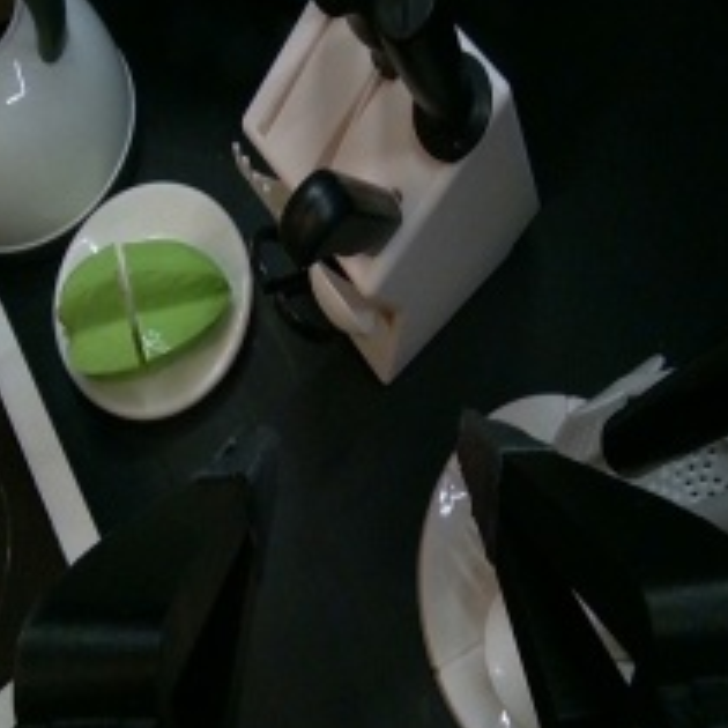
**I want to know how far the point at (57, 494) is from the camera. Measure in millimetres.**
258mm

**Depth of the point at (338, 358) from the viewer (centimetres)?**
28.8cm

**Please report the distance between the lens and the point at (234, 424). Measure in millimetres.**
277mm

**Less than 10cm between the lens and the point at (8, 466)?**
no

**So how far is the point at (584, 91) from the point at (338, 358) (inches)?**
7.5in

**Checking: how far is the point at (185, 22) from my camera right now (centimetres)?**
34.4cm

